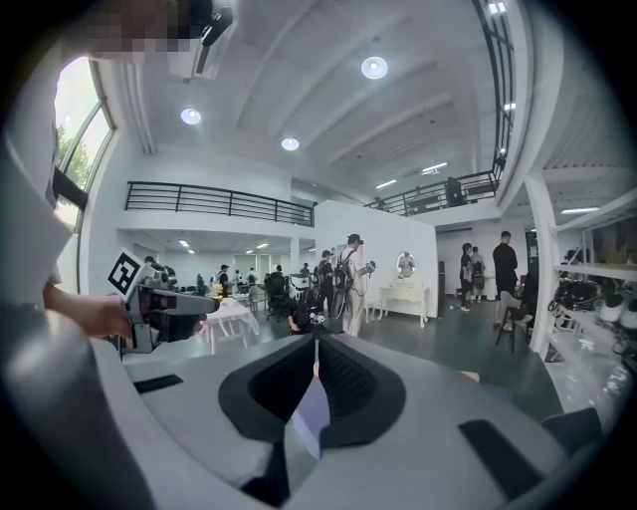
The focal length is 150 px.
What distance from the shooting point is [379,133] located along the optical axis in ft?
14.504

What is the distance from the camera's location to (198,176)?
336.1cm

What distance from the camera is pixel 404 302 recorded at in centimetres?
315.0

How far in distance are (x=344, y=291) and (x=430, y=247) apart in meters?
2.189

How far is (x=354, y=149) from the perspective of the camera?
17.570ft

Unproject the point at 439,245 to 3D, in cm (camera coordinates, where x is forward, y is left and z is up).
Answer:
(432.9, -414.7, 35.7)

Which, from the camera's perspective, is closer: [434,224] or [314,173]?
[434,224]

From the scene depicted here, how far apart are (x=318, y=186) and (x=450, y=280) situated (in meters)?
6.318

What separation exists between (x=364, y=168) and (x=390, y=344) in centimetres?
724.7

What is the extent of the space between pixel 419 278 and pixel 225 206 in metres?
5.353

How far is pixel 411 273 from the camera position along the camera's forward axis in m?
3.040

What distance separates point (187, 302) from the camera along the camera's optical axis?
194 mm

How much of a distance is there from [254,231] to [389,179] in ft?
23.989

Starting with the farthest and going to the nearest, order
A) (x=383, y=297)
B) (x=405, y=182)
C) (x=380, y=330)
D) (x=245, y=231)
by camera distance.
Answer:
(x=405, y=182) > (x=245, y=231) > (x=383, y=297) > (x=380, y=330)

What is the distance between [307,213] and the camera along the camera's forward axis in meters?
5.630

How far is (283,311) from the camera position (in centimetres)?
346.9

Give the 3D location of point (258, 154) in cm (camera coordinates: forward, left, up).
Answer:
(444.8, 211.1, 353.2)

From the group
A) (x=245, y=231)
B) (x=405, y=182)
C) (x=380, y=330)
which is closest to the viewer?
(x=380, y=330)

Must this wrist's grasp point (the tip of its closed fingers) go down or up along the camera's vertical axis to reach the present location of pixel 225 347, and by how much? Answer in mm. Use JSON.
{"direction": "down", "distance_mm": 1467}

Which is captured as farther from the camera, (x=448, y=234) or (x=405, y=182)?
(x=405, y=182)

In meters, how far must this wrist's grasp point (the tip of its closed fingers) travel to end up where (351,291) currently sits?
2.251

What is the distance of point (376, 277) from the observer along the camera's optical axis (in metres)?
3.661

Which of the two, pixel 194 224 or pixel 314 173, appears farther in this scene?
pixel 314 173

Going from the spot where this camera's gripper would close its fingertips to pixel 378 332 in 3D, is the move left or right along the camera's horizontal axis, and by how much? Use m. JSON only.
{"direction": "right", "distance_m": 1.145}

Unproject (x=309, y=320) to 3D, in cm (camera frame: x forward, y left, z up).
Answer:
(226.7, 15.3, -102.2)

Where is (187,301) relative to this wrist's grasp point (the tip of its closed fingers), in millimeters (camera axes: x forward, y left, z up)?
(88, 209, -22)

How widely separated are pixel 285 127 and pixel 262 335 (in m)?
6.181
